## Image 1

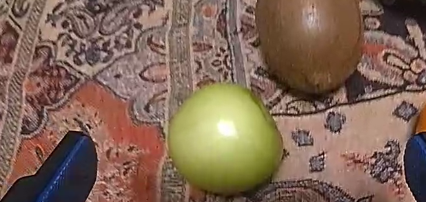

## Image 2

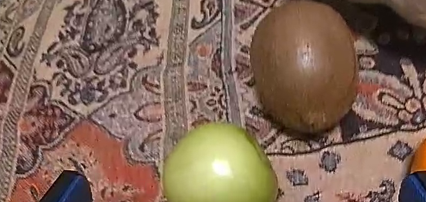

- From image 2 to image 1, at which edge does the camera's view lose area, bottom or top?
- Top.
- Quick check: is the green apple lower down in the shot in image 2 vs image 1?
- Yes.
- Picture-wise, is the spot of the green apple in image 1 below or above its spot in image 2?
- Above.
